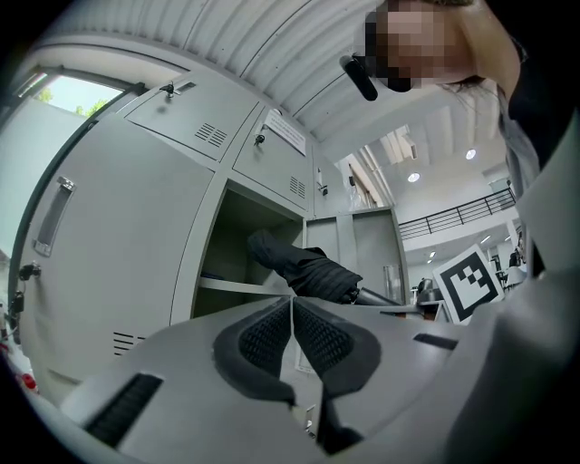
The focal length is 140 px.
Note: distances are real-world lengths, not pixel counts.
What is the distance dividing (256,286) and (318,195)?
0.390 m

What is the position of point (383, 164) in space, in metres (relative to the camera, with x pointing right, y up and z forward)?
(3.429, 2.474, 4.149)

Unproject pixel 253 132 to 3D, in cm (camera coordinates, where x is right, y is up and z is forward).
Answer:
(-11.4, 30.7, 36.1)

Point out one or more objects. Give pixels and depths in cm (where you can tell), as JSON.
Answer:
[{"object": "shelf", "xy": [237, 287], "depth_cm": 28.1}, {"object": "locker doors", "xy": [118, 254]}, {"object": "umbrella", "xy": [308, 270], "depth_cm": 20.4}]

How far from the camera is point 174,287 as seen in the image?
0.160 metres

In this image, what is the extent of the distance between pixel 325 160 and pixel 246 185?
0.548 metres

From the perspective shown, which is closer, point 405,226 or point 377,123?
point 377,123

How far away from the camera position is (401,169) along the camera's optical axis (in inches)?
162.37

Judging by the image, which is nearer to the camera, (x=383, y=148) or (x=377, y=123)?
(x=377, y=123)

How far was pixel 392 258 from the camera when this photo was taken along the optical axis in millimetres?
277

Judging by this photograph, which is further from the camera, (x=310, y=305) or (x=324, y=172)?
(x=324, y=172)

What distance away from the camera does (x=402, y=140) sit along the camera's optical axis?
3.234 metres

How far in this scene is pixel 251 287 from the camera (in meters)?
0.305

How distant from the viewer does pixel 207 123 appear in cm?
25.9

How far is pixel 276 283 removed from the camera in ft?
1.457

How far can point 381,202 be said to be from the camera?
5212 mm

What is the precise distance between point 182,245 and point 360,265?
365 millimetres

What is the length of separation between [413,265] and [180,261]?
248.03 inches
